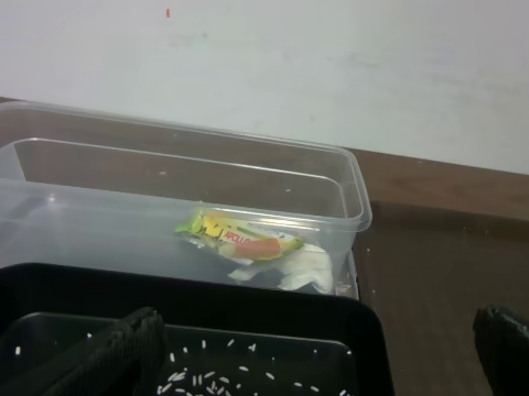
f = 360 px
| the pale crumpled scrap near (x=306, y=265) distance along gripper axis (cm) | 16.1 |
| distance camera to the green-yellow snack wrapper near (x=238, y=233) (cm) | 25.6 |
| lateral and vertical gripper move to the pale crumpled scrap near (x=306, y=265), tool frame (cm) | 0.8 left; 10.0 down |
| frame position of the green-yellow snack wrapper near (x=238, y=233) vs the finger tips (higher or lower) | higher |
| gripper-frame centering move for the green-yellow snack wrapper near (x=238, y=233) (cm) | 5.6 left; 6.3 down |
